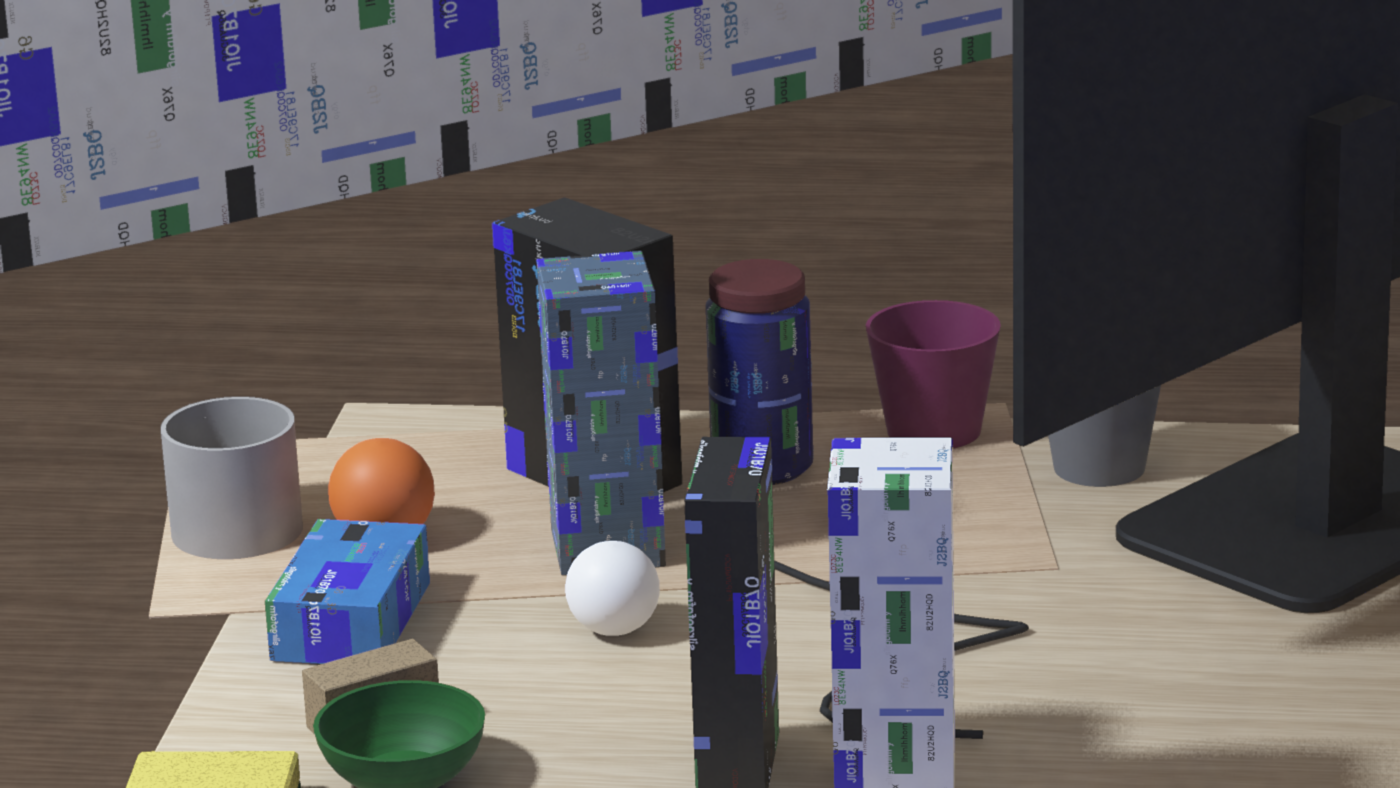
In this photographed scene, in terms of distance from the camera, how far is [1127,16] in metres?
2.164

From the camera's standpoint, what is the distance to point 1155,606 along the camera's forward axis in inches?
92.06

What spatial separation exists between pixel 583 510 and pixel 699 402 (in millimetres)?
2234

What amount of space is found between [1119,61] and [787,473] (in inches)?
17.80

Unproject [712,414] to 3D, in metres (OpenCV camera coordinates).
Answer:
(0.008, 0.013, 2.513)

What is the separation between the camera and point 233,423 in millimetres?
2492

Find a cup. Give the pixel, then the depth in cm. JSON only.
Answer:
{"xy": [933, 367], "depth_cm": 252.2}

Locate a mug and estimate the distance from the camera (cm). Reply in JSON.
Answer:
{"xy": [232, 477], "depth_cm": 241.8}

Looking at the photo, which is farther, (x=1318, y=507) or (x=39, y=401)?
(x=39, y=401)

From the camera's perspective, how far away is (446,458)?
2.573 metres

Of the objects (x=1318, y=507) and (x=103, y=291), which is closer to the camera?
(x=1318, y=507)

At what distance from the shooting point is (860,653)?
81.17 inches

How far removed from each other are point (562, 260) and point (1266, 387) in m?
2.345

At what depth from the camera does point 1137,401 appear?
247.1 centimetres

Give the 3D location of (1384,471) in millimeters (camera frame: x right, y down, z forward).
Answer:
(440, 50, 2483)

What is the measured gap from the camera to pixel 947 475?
203.5 centimetres

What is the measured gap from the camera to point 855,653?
81.18 inches

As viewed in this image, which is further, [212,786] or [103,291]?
[103,291]

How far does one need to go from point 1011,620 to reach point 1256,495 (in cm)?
22.2
